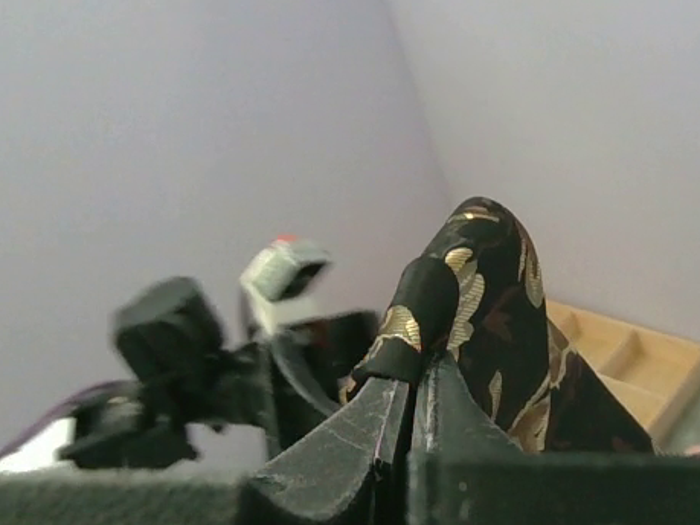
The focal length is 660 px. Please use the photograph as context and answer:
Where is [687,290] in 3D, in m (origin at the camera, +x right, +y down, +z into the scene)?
(0.450, 0.037, 0.827)

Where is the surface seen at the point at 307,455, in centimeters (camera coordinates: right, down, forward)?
(-0.5, 2.5, 8.5)

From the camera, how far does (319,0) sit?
0.945 metres

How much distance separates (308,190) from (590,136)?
1.348 ft

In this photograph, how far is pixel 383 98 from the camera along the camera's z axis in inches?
40.81

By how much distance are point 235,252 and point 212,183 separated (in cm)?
10.1

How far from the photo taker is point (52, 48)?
783mm

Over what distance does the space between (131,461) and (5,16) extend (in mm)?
517

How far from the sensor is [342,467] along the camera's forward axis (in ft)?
0.261

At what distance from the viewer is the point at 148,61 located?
839 millimetres

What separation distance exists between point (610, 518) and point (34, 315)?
883 mm

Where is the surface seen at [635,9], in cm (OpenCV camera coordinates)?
(31.0, -27.5, 68.6)

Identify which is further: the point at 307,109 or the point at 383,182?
the point at 383,182

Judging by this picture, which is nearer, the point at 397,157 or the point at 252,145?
the point at 252,145

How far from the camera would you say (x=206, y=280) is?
3.075ft

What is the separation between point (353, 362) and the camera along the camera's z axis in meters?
0.522

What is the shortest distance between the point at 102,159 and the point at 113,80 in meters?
0.093

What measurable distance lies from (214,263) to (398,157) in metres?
0.342

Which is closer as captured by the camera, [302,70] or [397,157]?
[302,70]

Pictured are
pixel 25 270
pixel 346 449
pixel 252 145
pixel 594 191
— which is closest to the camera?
pixel 346 449

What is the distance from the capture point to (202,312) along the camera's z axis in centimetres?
50.6

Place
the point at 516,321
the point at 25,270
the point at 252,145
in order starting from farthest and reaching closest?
1. the point at 252,145
2. the point at 25,270
3. the point at 516,321

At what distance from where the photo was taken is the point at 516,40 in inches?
33.31
